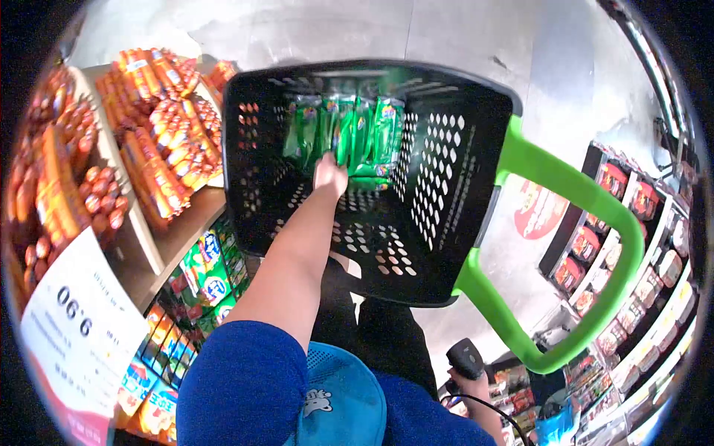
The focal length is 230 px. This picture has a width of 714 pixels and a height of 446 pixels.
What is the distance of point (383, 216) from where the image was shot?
0.647 meters

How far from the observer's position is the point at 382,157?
61.0 centimetres

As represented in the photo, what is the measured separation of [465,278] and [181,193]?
1.514 feet

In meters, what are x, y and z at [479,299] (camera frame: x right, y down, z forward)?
(0.186, 0.100, 0.304)

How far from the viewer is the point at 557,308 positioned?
1556mm

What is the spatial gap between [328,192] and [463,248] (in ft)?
0.848

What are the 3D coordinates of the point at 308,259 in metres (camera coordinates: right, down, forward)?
(-0.063, 0.034, 0.295)

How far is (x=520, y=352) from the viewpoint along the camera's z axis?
21.2 cm

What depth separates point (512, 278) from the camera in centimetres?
122.9

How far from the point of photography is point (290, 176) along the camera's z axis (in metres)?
0.724

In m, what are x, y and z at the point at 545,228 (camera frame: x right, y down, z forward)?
(1.107, -0.028, 1.011)

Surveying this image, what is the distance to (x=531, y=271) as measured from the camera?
1206 mm

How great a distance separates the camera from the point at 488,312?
281 millimetres

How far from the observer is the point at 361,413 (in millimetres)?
167
